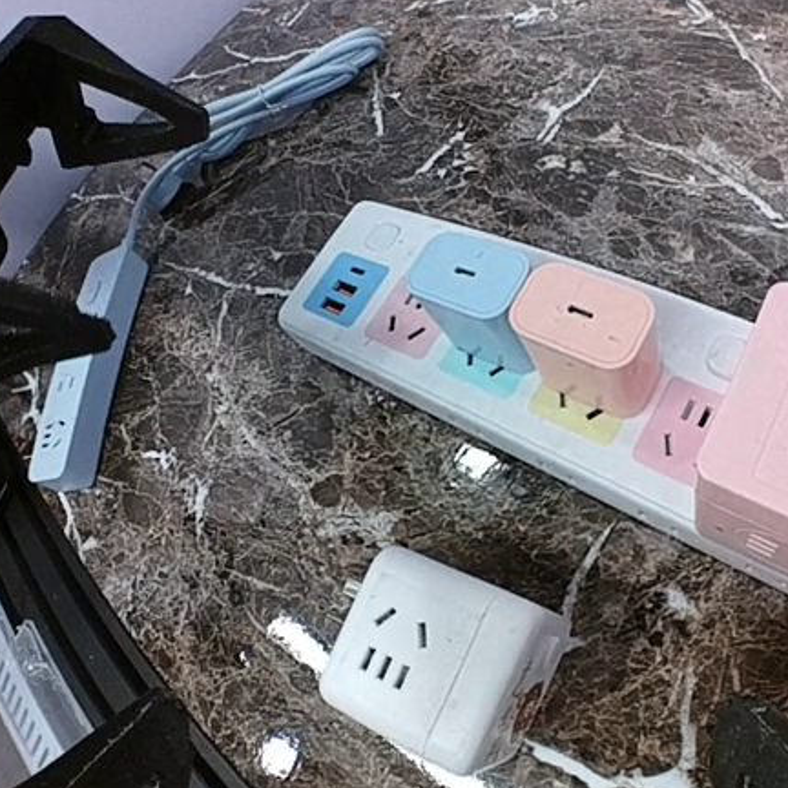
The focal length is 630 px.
Does the gripper's current heading pass within 15 mm of the long white power strip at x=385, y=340? Reply YES or NO.
NO

Does the plug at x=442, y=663 fall inside a 100 mm radius around the gripper's fingertips? Reply YES or NO.
YES

To reach where the long white power strip sits, must the plug move closer to the camera or farther from the camera?
farther

